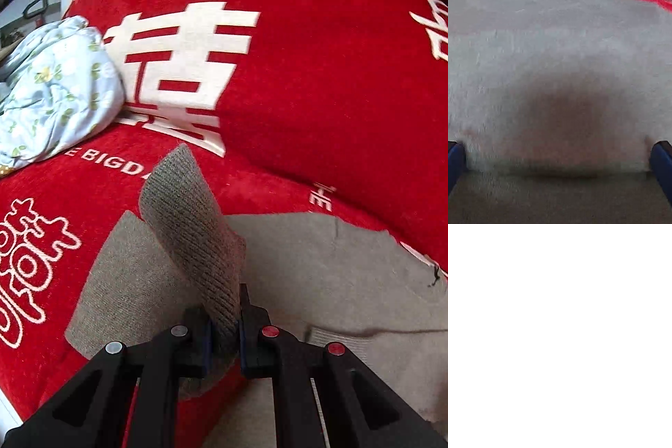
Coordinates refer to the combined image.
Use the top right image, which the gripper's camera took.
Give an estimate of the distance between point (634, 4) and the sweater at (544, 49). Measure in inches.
About 5.3 inches.
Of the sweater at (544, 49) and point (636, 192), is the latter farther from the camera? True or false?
False.
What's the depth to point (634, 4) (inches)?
About 9.1 inches.
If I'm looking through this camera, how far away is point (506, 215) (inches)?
About 4.2 inches.
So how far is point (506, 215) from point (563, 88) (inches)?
About 3.6 inches.
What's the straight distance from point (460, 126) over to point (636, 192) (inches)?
About 4.5 inches.
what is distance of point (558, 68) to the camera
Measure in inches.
About 6.7 inches.
